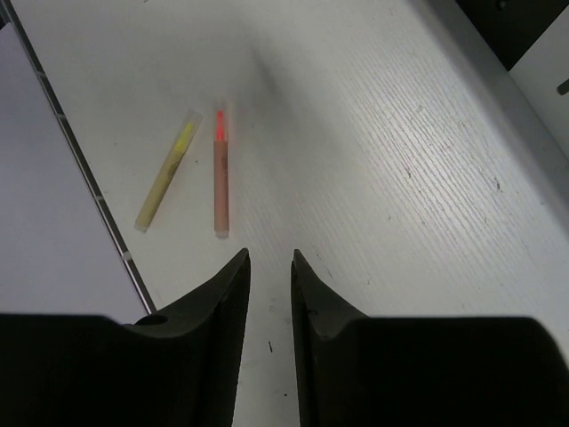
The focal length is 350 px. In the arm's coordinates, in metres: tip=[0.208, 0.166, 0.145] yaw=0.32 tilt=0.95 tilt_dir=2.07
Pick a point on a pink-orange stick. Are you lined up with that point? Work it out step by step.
Pink-orange stick: at (220, 144)
Spot straight below the gripper: (318, 247)
Error right in the picture ~ -0.085 m
Error up in the picture ~ 0.087 m
Picture right, in the arm's axes = (cos(yaw), sin(yaw)) = (cos(0.32), sin(0.32)) = (0.949, 0.315)
Picture up, in the arm's axes = (-sin(yaw), cos(yaw)) = (-0.315, 0.949)
Move = error right * picture right + error up * picture up = -0.085 * (0.949, 0.315) + 0.087 * (-0.315, 0.949) = (-0.108, 0.056) m
Goal = tip + move = (0.208, 0.166) + (-0.108, 0.056) = (0.100, 0.222) m
Length of the move = sqrt((-0.108)**2 + 0.056**2) = 0.122 m
Lined up (within 0.02 m)? 0.122 >= 0.02, so no
